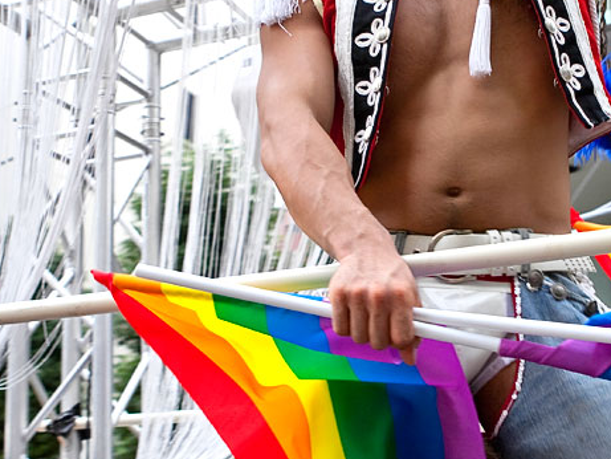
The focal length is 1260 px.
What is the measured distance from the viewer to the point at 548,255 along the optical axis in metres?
1.70

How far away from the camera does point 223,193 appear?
676 centimetres

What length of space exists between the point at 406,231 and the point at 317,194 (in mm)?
255

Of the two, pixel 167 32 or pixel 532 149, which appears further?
pixel 167 32

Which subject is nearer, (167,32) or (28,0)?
(28,0)

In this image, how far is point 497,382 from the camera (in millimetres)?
1720

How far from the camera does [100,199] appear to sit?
22.8ft

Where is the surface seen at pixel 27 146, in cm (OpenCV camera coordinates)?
(-116, -35, 543)

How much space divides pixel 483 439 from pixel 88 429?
6487 millimetres

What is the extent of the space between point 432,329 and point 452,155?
1.13 feet

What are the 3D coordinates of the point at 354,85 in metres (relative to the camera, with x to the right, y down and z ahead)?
(0.07, -0.21, 1.84)

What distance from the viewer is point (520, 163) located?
182 cm

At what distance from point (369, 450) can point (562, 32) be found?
26.0 inches

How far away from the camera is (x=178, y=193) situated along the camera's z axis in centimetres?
642

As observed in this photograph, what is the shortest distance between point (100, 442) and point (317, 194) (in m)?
6.11

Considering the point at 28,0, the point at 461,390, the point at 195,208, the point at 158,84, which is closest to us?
the point at 461,390

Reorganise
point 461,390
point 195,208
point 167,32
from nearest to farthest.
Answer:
point 461,390
point 195,208
point 167,32

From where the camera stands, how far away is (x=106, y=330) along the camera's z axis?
7562mm

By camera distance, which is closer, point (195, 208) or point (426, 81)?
point (426, 81)

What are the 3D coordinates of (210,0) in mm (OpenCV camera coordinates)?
(-507, -1222, 6743)

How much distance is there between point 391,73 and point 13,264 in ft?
12.5

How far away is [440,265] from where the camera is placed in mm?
1680

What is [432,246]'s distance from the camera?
5.82 feet
